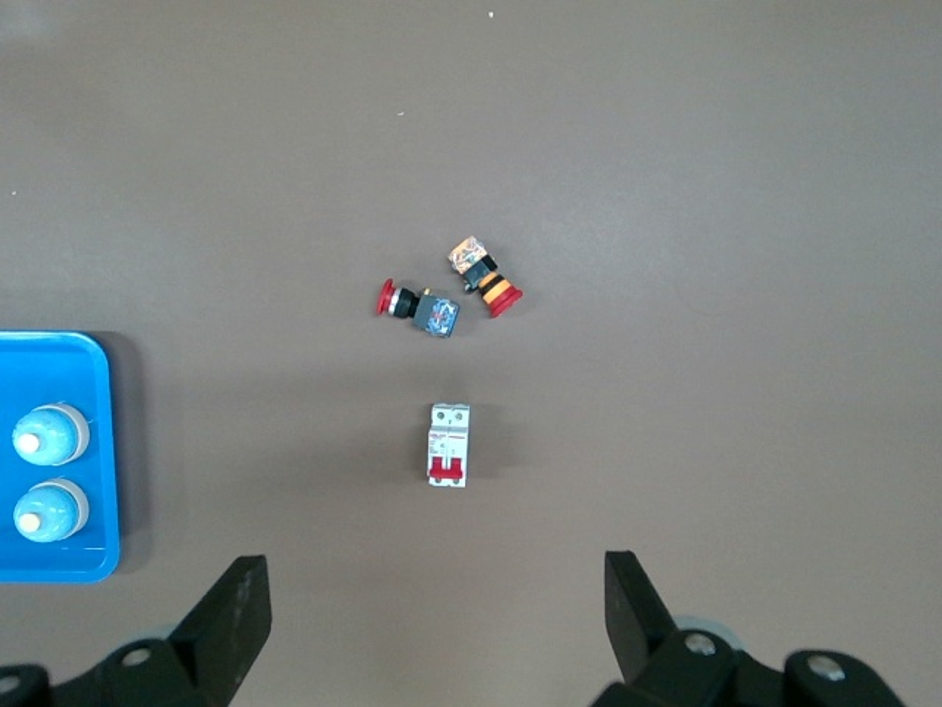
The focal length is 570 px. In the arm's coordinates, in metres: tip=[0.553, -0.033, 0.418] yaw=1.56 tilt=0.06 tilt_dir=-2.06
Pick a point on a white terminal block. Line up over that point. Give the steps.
White terminal block: pixel (446, 467)
Going straight down, the gripper lands at: (480, 376)
Error right in the picture ≈ -0.030 m
Error up in the picture ≈ -0.076 m
Picture right, in the arm's axes = (cos(yaw), sin(yaw)) = (cos(1.56), sin(1.56)) = (0.011, 1.000)
Picture up, in the arm's axes = (-sin(yaw), cos(yaw)) = (-1.000, 0.011)
Move = error right × picture right + error up × picture up = -0.030 × (0.011, 1.000) + (-0.076) × (-1.000, 0.011) = (0.076, -0.031) m
New position = tip + move = (0.553, -0.033) + (0.076, -0.031) = (0.629, -0.064) m
Length of the move = √(0.076² + (-0.031)²) = 0.082 m
Already lined up (within 0.02 m)? 0.082 ≥ 0.02, so no
